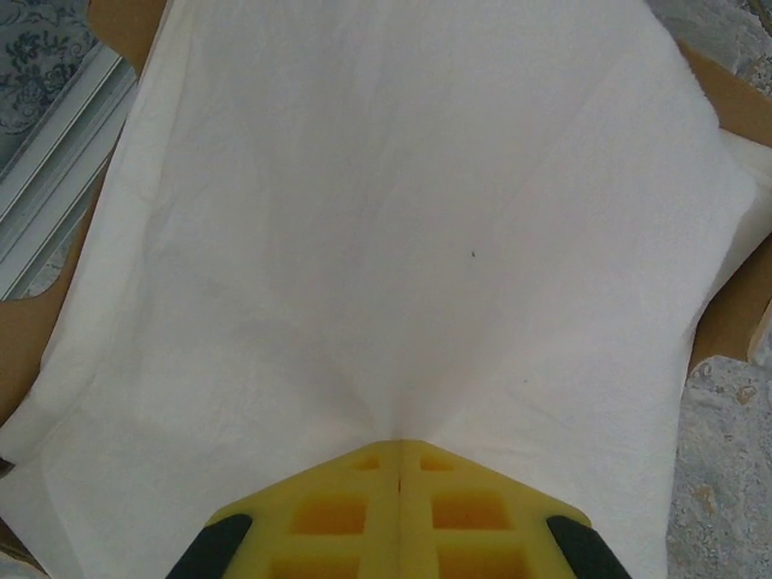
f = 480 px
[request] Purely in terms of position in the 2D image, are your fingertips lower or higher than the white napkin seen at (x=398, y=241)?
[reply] lower
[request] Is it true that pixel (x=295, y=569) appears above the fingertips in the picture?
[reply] no
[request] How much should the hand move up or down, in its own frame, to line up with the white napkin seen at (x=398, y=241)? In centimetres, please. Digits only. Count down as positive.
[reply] -3.0
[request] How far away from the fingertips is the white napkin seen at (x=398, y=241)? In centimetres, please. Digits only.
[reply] 5.7
